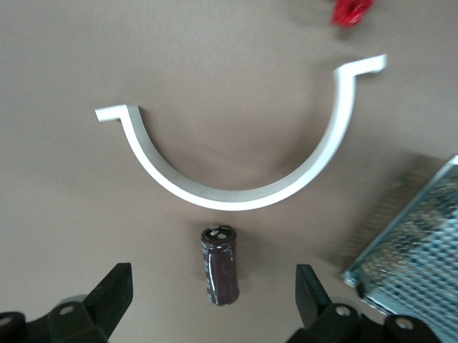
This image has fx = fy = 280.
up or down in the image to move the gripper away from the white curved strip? Down.
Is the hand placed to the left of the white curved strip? Nope.
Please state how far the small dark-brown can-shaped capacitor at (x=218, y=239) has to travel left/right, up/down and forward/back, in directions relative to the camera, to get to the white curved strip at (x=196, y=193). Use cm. Left by 1.6 cm, up by 3.9 cm, back by 1.8 cm.
